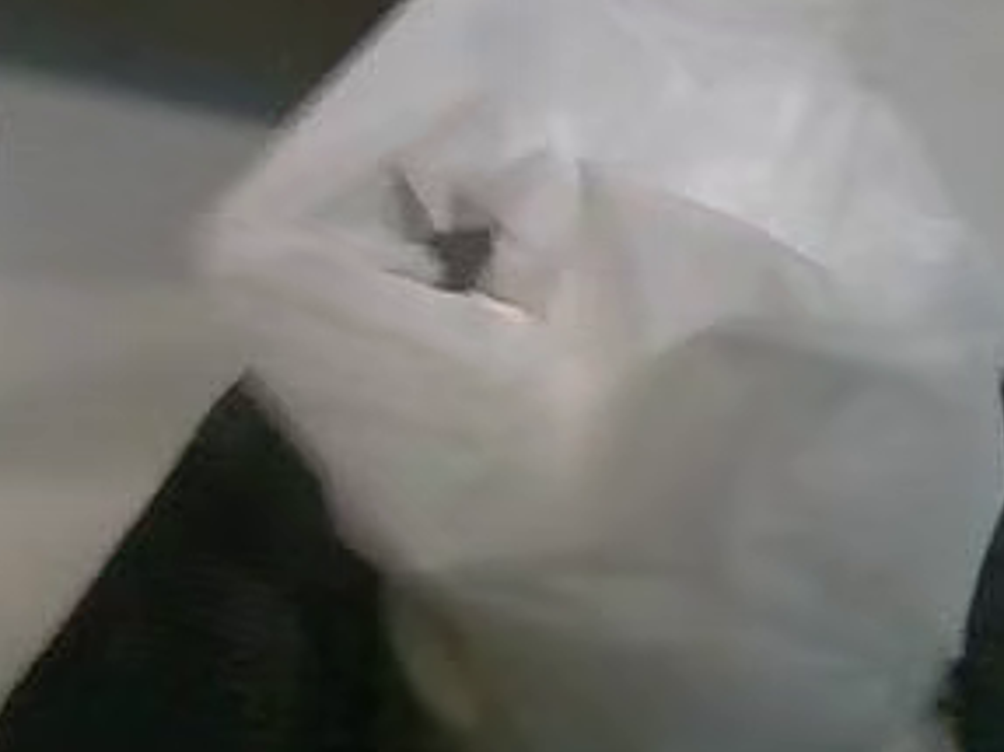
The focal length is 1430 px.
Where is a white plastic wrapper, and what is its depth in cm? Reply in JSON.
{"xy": [624, 320], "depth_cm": 6.7}
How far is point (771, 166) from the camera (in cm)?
7.7
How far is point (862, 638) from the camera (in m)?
0.063
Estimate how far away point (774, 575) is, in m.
0.062
